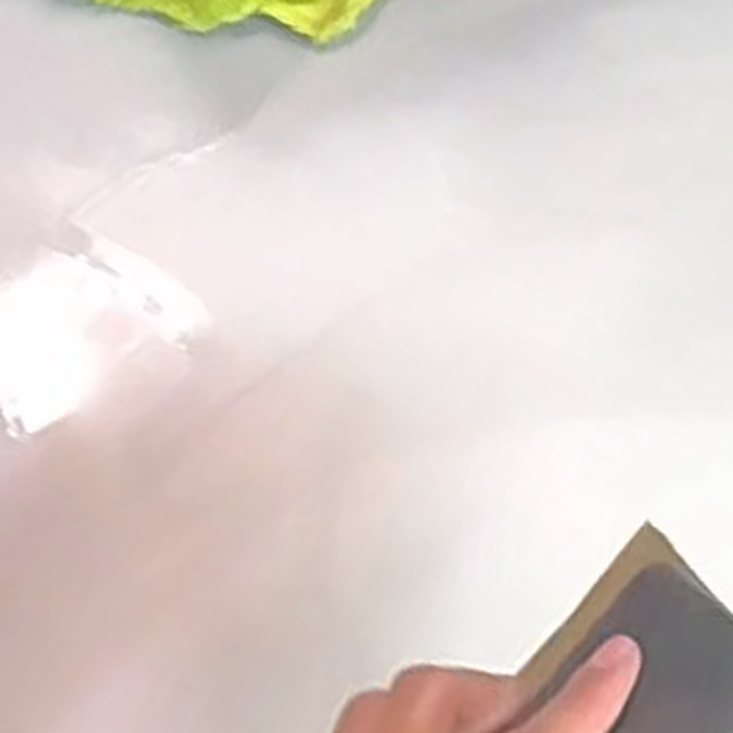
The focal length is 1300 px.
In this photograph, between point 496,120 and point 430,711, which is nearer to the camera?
point 430,711

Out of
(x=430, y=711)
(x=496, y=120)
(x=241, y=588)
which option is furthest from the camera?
(x=496, y=120)

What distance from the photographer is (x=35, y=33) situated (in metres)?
0.612

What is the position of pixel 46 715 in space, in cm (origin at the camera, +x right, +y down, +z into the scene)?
(-12.7, 13.8, 54.0)

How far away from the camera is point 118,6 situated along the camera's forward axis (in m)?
0.620

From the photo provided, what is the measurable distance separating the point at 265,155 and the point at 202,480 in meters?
0.154

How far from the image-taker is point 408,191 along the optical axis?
61.0 cm

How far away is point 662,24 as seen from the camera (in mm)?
642

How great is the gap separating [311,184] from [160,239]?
7.4 cm

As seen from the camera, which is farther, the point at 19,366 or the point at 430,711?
the point at 19,366

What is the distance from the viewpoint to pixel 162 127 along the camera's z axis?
0.604 meters

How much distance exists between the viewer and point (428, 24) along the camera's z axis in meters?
0.624

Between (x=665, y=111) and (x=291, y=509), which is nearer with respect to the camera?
(x=291, y=509)

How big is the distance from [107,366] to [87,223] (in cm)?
6.7

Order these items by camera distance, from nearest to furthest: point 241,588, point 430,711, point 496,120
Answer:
point 430,711 → point 241,588 → point 496,120

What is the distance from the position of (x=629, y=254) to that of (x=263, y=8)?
21.1cm

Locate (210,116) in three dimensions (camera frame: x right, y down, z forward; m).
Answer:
(-0.074, -0.118, 0.609)

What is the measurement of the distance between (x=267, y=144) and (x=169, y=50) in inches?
2.60

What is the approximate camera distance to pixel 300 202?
60.4cm

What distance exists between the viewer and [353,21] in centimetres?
61.4

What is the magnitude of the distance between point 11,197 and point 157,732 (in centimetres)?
24.6

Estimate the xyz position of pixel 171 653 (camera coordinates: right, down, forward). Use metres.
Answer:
(-0.080, 0.116, 0.551)

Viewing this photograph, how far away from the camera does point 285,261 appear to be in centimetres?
59.5
